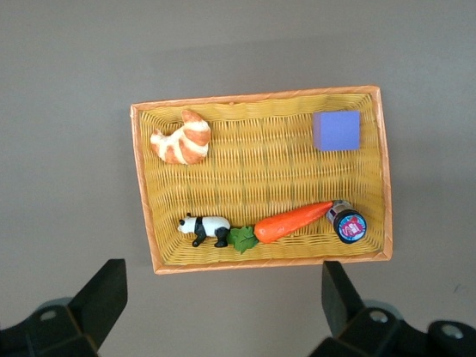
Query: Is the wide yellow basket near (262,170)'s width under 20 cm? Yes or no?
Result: no
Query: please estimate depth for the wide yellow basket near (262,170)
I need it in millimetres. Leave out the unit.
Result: 590
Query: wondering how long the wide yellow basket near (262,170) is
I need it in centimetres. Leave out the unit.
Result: 40
